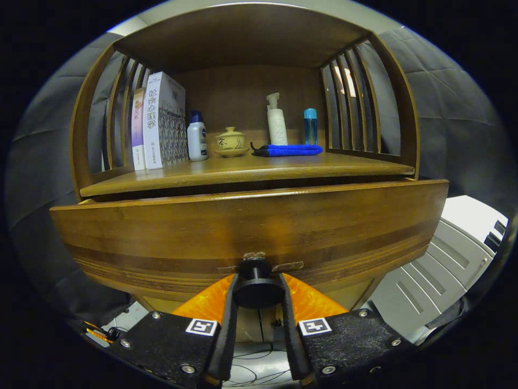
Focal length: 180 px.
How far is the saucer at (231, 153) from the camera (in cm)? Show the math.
Real span ≈ 7.0 cm
Edges: (217, 153), (247, 151)
Apparent span = √((247 − 217)² + (153 − 151)²) = 30 px
Depth = focal length × real span / apparent span = 180 × 7.0 / 30 = 42.0 cm
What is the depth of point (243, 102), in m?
0.446
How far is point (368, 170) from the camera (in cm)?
19.6
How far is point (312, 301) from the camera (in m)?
0.089
